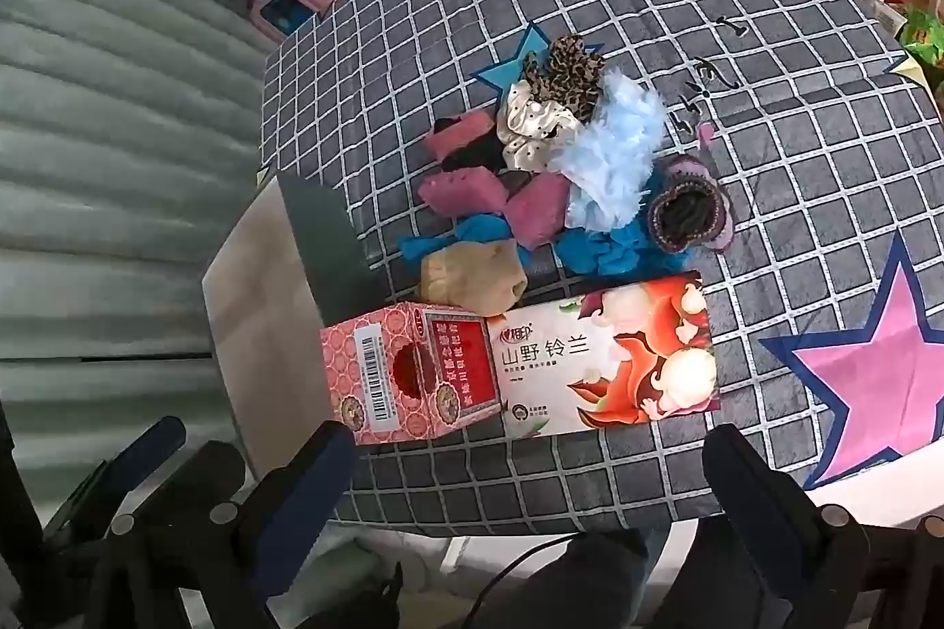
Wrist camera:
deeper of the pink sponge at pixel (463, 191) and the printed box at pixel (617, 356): the pink sponge
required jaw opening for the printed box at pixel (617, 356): 8.2cm
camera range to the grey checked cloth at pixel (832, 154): 25.1cm
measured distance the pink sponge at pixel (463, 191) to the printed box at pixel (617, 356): 18.1cm
